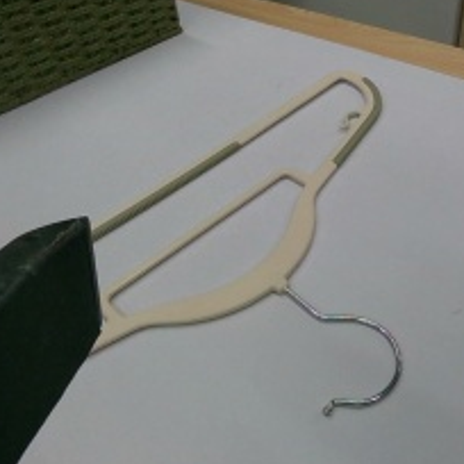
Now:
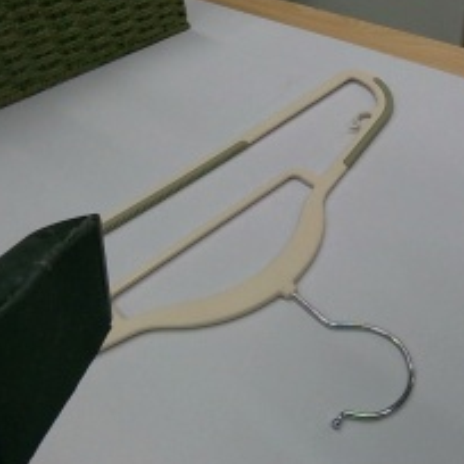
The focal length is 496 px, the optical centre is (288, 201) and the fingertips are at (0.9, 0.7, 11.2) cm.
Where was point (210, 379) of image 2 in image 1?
[206, 372]
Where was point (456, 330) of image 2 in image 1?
[443, 321]
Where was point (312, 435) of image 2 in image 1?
[305, 422]
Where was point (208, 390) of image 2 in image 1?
[204, 382]
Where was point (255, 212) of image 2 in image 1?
[248, 211]
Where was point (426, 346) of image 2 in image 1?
[416, 337]
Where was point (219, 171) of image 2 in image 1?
[213, 172]
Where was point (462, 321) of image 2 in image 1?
[450, 312]
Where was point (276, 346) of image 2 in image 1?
[269, 339]
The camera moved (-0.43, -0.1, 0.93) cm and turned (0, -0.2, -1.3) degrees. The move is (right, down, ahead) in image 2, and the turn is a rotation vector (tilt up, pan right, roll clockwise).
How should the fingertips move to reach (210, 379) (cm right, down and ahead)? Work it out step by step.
Same point in image 1: (206, 372)
Lens distortion: small
Corrected for the turn = (206, 372) rotated by (0, 0.2, 1.3) degrees = (204, 370)
Shift in y = 370 - 379 = -9 px, too small to triangulate
Estimated depth ≈ 22.6 cm
Right of the camera = (x - centre x) × depth / focal length = (210 - 288) × 22.6 / 496 = -3.6 cm
Down from the camera = (y - centre y) × depth / focal length = (379 - 201) × 22.6 / 496 = 8.1 cm
Offset = (right, down, depth) - fingertips = (-3.6, 8.1, 22.6) - (0.9, 0.7, 11.2) = (-4.5, 7.4, 11.4) cm
Between the fingers? no
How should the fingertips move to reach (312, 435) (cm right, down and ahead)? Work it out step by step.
Same point in image 1: (305, 422)
Lens distortion: small
Corrected for the turn = (305, 422) rotated by (0, 0.2, 1.3) degrees = (302, 422)
Shift in y = 422 - 435 = -13 px
Pixels from centre = 422 - 201 = 221 px
Depth = (focal length × move down - pixels from centre × move ahead) / shift = (496 × (-0.1) - 221 × 0.93) / (-13) = (-49.6 - 205.53) / (-13) = -255.13 / (-13) = 19.6 cm
Right of the camera = (x - centre x) × depth / focal length = (312 - 288) × 19.6 / 496 = 0.9 cm
Down from the camera = (y - centre y) × depth / focal length = (435 - 201) × 19.6 / 496 = 9.2 cm
Offset = (right, down, depth) - fingertips = (0.9, 9.2, 19.6) - (0.9, 0.7, 11.2) = (0.0, 8.5, 8.4) cm
Between the fingers? no
